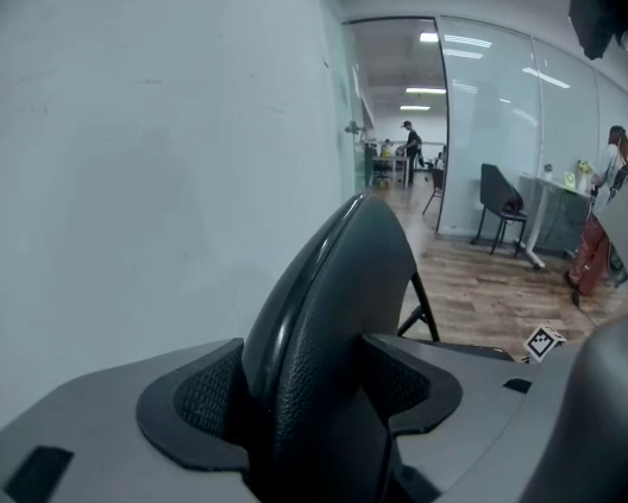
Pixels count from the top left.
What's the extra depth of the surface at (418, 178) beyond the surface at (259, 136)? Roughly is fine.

4.15 m.

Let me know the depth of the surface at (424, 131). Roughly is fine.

4.41 m.

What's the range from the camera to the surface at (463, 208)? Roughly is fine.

1.60 m.

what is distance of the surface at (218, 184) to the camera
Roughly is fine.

0.31 m.

